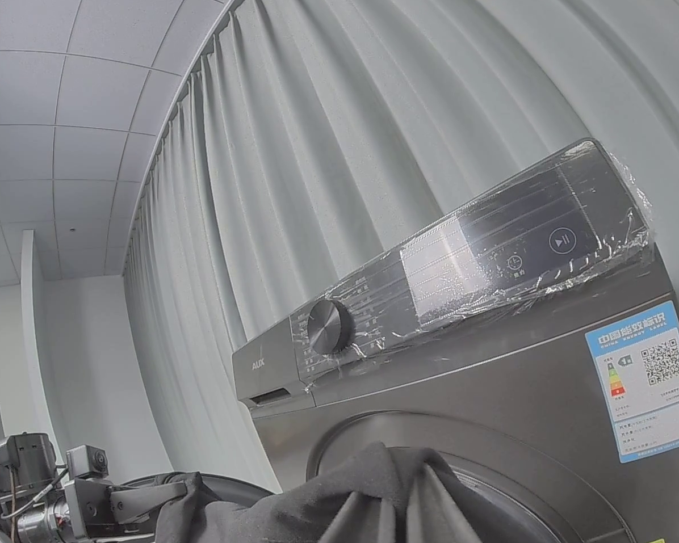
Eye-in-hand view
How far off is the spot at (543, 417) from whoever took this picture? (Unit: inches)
6.9 in.
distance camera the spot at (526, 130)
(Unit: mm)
532 mm.
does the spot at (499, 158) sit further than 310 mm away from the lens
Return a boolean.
True
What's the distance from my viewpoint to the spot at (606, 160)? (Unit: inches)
5.8 in.
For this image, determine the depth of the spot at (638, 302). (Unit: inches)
5.2 in.
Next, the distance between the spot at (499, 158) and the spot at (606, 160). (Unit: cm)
54.9 cm.
